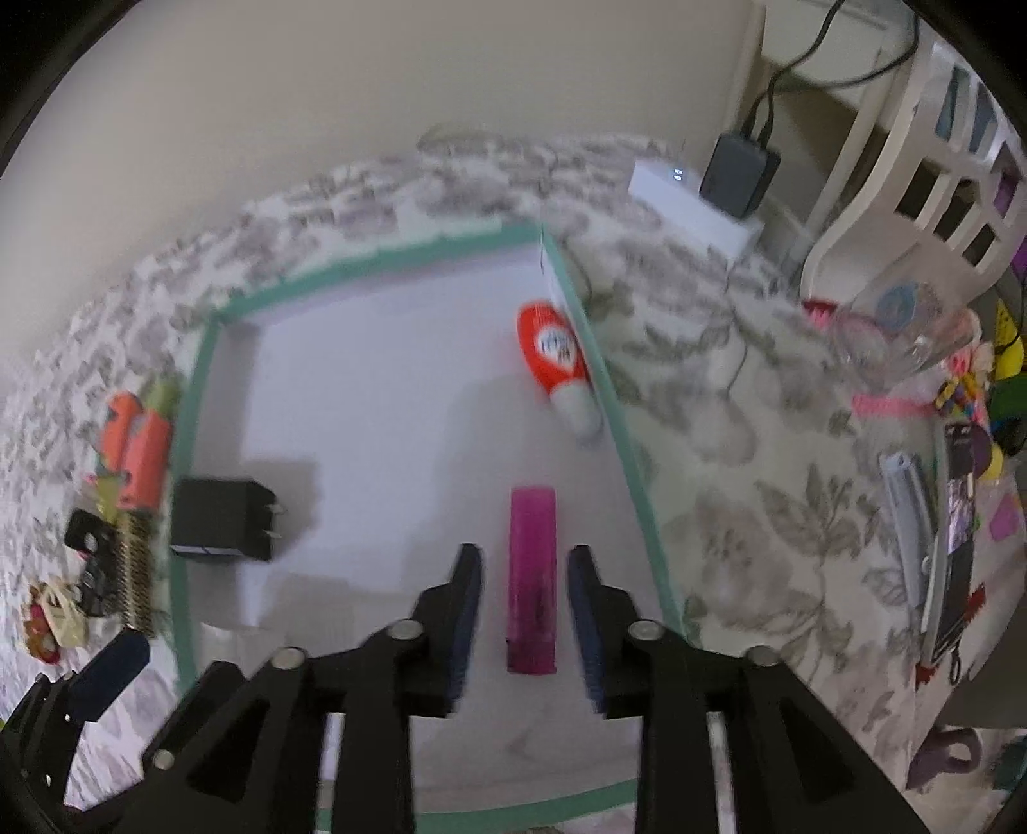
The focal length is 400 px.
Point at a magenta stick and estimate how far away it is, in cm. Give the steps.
Location: (531, 578)
Edges: (507, 580), (556, 581)
Span in pixels = √((556 - 507)² + (581 - 580)²) = 49 px
True span ≈ 2.0 cm
Depth = focal length × true span / span in pixels = 400 × 2.0 / 49 = 16.3 cm
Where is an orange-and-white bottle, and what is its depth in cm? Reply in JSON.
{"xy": [556, 353], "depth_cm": 18.4}
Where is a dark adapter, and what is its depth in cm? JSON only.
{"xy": [739, 167], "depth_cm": 19.2}
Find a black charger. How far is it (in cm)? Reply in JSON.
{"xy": [222, 520], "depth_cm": 14.3}
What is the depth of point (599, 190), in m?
0.28
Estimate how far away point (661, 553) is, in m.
0.14
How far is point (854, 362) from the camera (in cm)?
21.6
